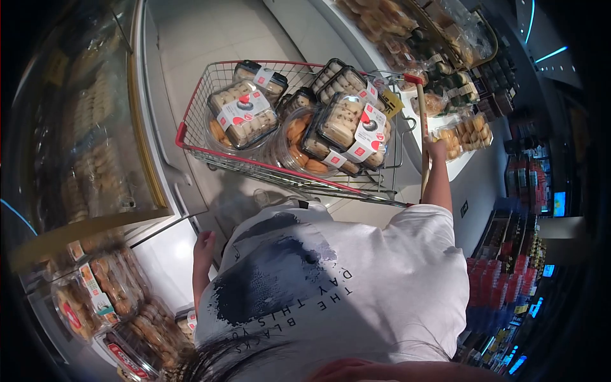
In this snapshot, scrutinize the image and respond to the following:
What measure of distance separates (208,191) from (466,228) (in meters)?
2.94

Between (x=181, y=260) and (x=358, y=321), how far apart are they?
2.022ft

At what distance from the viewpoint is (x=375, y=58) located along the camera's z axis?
89.2 cm

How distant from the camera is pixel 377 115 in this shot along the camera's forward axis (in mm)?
462

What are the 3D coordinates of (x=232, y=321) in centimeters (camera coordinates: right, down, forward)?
(-8.7, 17.3, 20.0)

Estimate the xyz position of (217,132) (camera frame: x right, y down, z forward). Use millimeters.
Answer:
(-258, -178, 564)

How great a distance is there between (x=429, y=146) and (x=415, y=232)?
0.36 m

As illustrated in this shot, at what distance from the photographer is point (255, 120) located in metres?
0.52

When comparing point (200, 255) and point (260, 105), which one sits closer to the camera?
point (200, 255)

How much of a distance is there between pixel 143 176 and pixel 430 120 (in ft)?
4.83

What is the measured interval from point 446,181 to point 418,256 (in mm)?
306

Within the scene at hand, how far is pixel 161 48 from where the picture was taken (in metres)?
1.01

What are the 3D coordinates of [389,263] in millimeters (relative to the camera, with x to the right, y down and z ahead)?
(111, 92, 211)

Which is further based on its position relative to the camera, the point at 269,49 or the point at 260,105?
the point at 269,49

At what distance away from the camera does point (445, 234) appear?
0.26 m

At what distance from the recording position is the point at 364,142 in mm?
434

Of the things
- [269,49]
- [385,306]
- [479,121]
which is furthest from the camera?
[269,49]

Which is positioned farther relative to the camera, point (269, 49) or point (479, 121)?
point (269, 49)

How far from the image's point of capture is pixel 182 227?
56.7 cm

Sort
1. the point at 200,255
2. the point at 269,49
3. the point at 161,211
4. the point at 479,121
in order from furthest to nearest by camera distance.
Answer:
the point at 269,49 > the point at 479,121 > the point at 161,211 > the point at 200,255

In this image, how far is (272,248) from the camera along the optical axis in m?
0.27

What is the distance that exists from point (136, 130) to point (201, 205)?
689mm

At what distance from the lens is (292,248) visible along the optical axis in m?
0.26
